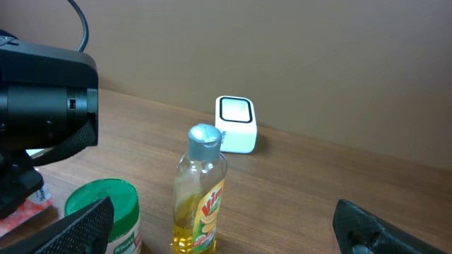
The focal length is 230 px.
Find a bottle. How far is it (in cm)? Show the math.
Location: (203, 165)
Edges: (174, 186), (222, 193)
Size in the image = sqrt((222 - 174)^2 + (193 - 186)^2) = 49 px
True size ≈ 4.7 cm
Depth = focal length * true size / size in the image = 230 * 4.7 / 49 = 22.1 cm
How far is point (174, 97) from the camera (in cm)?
68.4
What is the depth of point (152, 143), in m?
0.489
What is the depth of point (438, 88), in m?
0.480
